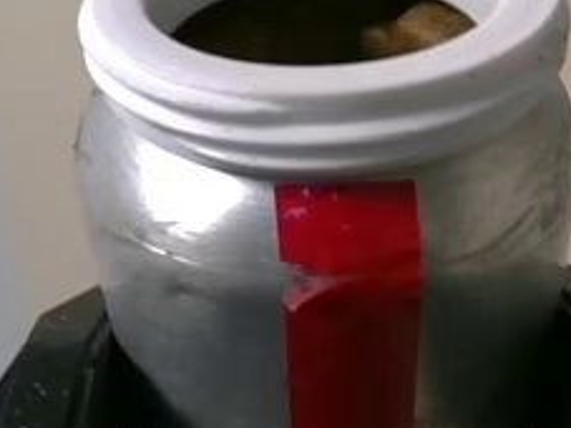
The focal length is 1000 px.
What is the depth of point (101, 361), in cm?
10.4
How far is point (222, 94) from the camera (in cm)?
8.1
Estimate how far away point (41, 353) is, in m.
0.101
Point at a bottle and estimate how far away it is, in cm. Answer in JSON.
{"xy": [323, 290], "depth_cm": 8.6}
